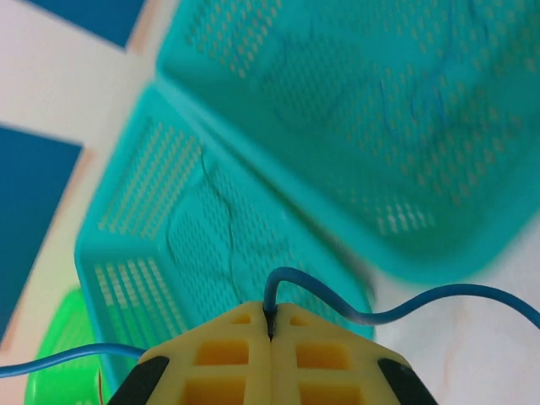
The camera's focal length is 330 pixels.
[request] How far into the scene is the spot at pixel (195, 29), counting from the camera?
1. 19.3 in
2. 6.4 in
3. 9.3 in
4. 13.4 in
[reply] 4
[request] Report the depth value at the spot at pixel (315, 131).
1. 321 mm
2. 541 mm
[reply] 1
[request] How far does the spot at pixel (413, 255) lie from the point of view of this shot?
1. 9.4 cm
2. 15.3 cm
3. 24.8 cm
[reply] 2
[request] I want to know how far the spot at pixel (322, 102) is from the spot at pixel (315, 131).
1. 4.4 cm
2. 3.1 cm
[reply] 2
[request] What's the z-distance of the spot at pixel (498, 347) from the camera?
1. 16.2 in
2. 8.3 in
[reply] 2
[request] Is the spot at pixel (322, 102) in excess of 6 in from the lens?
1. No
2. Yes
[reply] 2
